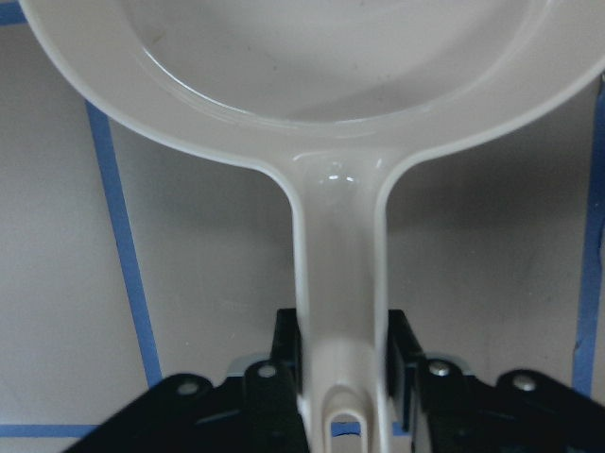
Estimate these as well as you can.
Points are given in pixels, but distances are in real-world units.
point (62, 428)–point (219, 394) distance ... 23.0 centimetres
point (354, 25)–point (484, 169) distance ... 9.0 centimetres
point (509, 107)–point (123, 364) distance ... 24.0 centimetres
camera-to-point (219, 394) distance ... 10.7 centimetres
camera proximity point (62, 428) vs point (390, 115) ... point (390, 115)
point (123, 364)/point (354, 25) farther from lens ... point (123, 364)
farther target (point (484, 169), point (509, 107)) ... point (484, 169)
